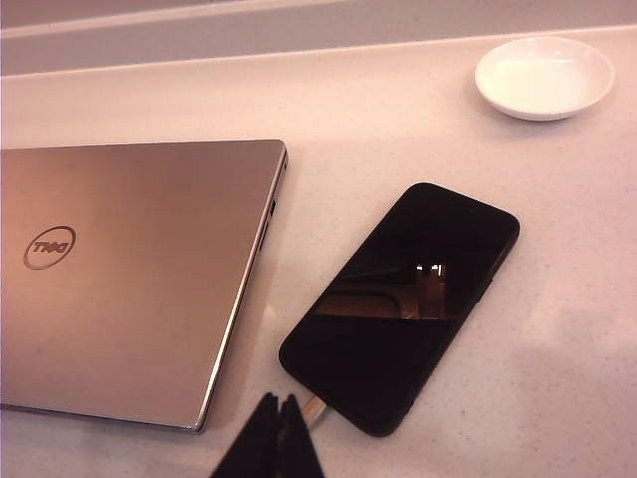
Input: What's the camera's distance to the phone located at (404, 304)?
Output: 27.1 cm
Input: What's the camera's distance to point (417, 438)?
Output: 23.5 cm
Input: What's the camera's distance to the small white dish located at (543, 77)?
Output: 38.0 cm
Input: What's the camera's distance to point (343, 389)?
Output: 24.8 cm
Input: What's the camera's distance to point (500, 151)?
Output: 34.7 cm
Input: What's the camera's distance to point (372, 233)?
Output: 30.7 cm
